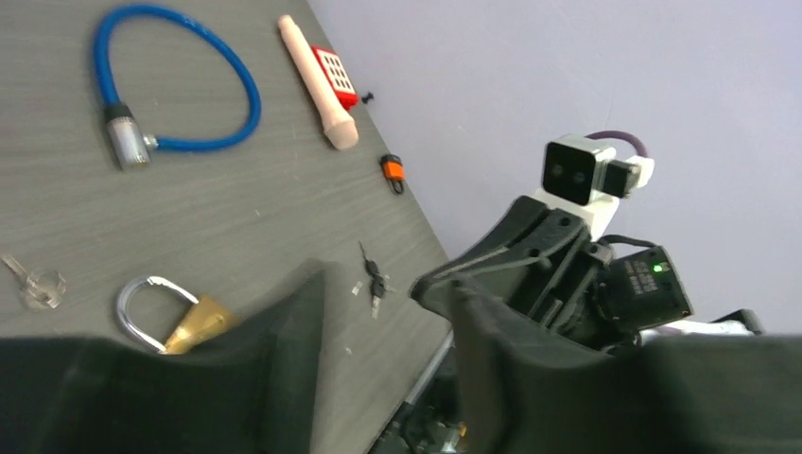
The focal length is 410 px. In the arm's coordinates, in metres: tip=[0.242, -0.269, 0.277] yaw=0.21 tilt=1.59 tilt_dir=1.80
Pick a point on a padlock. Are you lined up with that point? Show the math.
Padlock: at (210, 319)
Going straight down, the gripper lands at: (107, 424)
Offset right in the picture ≈ 0.038 m
Offset up in the picture ≈ 0.092 m
Picture right, in the arm's axes = (cos(yaw), sin(yaw)) = (cos(0.21), sin(0.21)) = (0.978, 0.208)
Picture up, in the arm's axes = (-sin(yaw), cos(yaw)) = (-0.208, 0.978)
Move = offset right × picture right + offset up × picture up = 0.038 × (0.978, 0.208) + 0.092 × (-0.208, 0.978) = (0.018, 0.098) m
New position = tip + move = (0.242, -0.269) + (0.018, 0.098) = (0.260, -0.171) m
Distance to move = √(0.018² + 0.098²) = 0.100 m
Lined up (within 0.02 m)? 0.100 ≥ 0.02, so no
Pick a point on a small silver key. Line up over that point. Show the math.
Small silver key: at (43, 286)
Going straight down, the gripper lands at: (107, 424)
Offset right in the picture ≈ -0.077 m
Offset up in the picture ≈ 0.074 m
Picture right, in the arm's axes = (cos(yaw), sin(yaw)) = (cos(0.21), sin(0.21)) = (0.978, 0.208)
Picture up, in the arm's axes = (-sin(yaw), cos(yaw)) = (-0.208, 0.978)
Move = offset right × picture right + offset up × picture up = -0.077 × (0.978, 0.208) + 0.074 × (-0.208, 0.978) = (-0.091, 0.056) m
New position = tip + move = (0.242, -0.269) + (-0.091, 0.056) = (0.151, -0.213) m
Distance to move = √((-0.091)² + 0.056²) = 0.107 m
Lined up already (within 0.02 m)? 0.107 ≥ 0.02, so no
